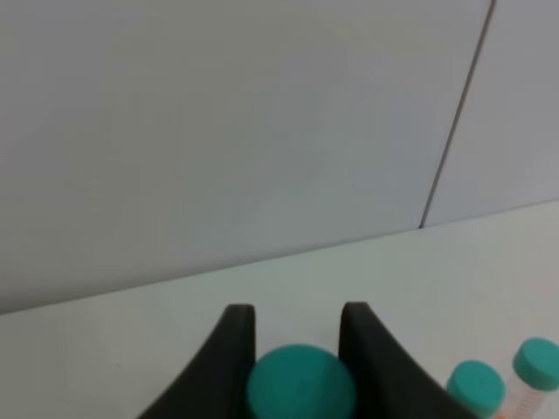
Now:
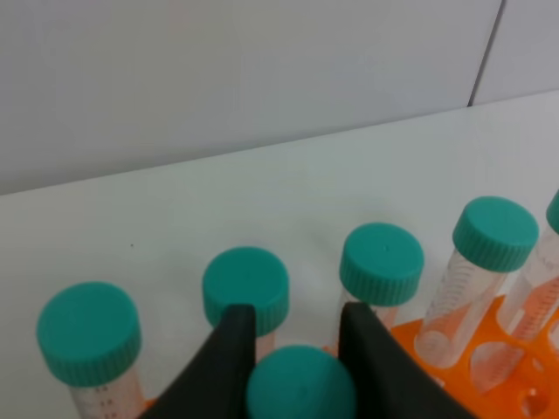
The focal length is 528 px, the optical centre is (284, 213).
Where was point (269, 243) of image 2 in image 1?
hidden
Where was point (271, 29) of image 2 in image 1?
[246, 172]
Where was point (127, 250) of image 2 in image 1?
[109, 373]
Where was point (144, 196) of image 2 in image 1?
[126, 317]
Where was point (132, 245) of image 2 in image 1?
[113, 368]
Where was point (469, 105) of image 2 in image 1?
[420, 227]
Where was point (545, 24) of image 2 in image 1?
[485, 161]
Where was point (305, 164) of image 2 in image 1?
[272, 284]
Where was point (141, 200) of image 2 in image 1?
[124, 321]
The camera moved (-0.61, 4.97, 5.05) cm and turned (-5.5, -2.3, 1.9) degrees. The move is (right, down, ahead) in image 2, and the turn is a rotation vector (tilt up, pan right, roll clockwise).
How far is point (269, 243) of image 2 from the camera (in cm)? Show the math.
Match in image 1: hidden, so can't triangulate
Depth: about 30.8 cm
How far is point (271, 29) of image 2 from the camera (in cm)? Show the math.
Match in image 1: (246, 172)
Lens distortion: small
With the camera's turn undone = (246, 172) rotated by (5.5, 2.3, -1.9) degrees = (265, 122)
Disparity in y = 122 - 29 = 93 px
Pixels from centre = 122 - 213 = -91 px
Depth = (focal length * move down - pixels from centre * move ahead) / disparity = (528 * 4.97 - (-91) * 5.05) / 93 = (2624.16 - (-459.55)) / 93 = 3083.71 / 93 = 33.2 cm
